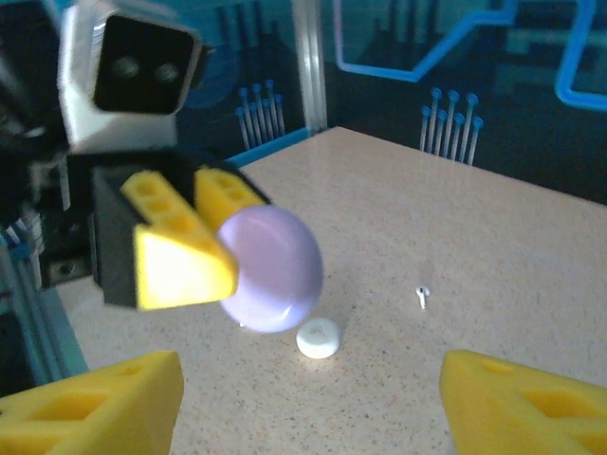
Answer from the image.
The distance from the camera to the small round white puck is 0.401 m.
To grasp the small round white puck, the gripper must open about 0.047 m.
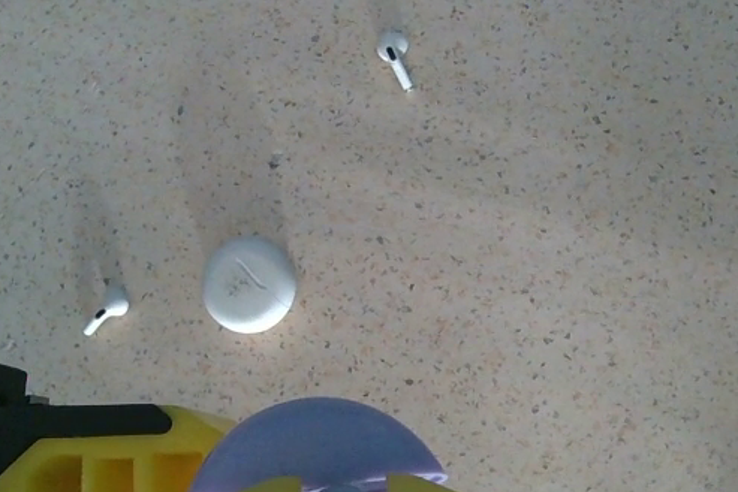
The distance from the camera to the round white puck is 0.295 m.
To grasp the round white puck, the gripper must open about 0.048 m.
